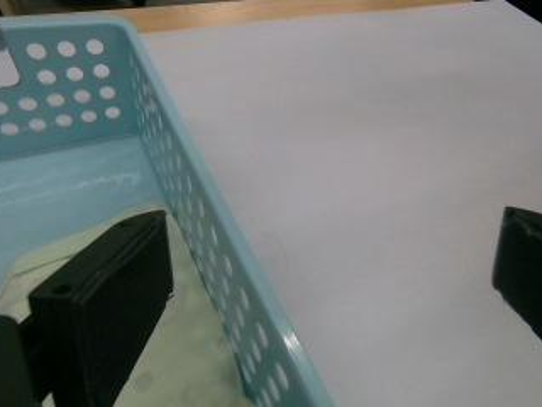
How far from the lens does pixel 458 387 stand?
0.628 ft

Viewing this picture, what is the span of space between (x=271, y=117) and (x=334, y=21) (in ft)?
0.696

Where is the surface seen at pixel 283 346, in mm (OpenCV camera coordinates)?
(4, 45, 116)

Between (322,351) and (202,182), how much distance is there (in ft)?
0.373

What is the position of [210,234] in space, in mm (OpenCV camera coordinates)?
(-25, 13, 158)

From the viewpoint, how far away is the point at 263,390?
14.7 cm

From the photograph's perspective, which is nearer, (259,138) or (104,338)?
(104,338)

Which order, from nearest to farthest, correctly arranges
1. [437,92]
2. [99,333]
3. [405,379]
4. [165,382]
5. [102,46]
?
[99,333] < [165,382] < [405,379] < [102,46] < [437,92]

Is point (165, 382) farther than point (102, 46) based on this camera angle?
No

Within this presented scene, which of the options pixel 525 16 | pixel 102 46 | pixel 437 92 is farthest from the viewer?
pixel 525 16

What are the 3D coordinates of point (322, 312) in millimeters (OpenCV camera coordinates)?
(30, 63, 210)

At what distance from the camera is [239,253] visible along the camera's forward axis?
13.3 centimetres

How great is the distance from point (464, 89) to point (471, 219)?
18.8 centimetres

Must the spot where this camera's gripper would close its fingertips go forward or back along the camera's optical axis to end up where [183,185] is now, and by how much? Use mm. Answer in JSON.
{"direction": "forward", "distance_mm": 69}

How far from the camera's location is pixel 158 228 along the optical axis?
0.086m

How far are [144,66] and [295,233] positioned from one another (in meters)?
0.131

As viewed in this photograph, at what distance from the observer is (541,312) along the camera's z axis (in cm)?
7.3

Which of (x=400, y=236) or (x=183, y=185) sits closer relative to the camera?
(x=183, y=185)

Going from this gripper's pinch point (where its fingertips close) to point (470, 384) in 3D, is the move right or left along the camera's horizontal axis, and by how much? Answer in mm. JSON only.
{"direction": "right", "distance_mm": 92}

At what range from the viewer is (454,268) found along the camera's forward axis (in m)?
0.238

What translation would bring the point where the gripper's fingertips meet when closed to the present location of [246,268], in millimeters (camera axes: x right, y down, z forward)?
(-25, 15, 17)

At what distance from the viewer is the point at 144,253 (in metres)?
0.080

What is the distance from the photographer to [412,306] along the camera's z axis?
21.8 cm

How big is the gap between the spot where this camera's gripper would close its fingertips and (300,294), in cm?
11.3

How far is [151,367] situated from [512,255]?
0.499 ft

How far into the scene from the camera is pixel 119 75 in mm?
240

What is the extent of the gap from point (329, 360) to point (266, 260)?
68 mm
